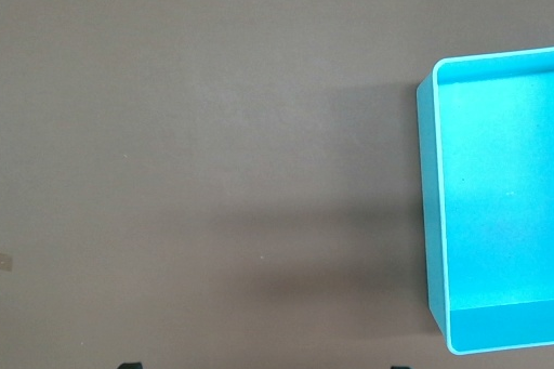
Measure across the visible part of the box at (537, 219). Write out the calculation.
True size ~ 31.8 cm
Edges: (528, 51), (545, 344)
Size in the image = sqrt((545 - 528)**2 + (344 - 51)**2) = 293 px
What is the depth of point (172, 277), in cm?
56.4
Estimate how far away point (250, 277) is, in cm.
56.3
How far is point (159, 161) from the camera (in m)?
0.537
